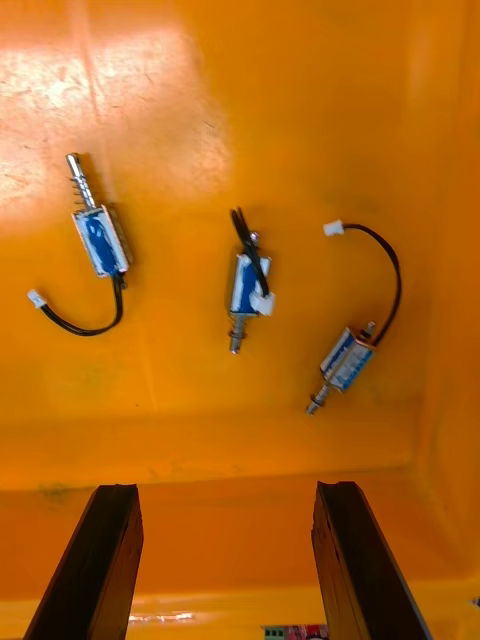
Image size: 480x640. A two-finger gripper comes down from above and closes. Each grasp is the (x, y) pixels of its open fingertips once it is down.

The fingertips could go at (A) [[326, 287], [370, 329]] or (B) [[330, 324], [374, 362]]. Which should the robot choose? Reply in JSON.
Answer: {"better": "B", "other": "finger_hits_object"}

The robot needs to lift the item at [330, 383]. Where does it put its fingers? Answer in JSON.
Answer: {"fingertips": [[323, 326], [379, 363]]}

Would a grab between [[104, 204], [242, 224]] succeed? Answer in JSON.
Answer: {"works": false, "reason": "finger_hits_object"}

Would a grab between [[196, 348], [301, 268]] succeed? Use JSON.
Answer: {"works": true}

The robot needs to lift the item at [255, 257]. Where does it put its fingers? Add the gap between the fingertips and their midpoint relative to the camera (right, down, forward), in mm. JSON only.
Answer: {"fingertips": [[207, 282], [294, 284]], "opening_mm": 42, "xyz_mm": [10, -13, 189]}

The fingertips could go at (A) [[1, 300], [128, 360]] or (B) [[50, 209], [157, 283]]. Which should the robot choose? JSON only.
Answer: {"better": "B", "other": "slips"}

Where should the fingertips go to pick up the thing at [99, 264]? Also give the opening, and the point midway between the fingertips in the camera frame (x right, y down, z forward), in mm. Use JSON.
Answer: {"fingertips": [[61, 244], [156, 286]], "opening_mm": 48, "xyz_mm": [-58, -21, 188]}

